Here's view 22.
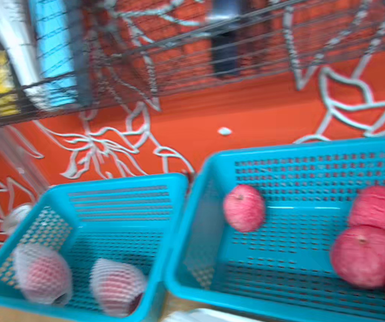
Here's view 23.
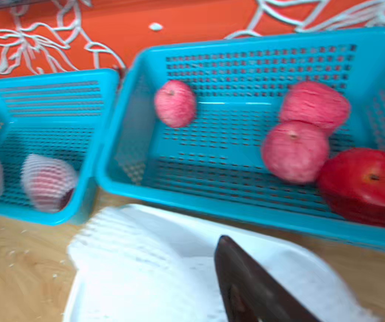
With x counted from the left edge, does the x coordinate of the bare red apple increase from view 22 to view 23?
No
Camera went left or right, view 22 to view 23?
Right
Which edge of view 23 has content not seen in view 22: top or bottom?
Bottom
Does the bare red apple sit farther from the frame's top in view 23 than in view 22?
No
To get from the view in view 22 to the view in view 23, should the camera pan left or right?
Right
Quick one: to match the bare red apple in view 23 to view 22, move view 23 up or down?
Down
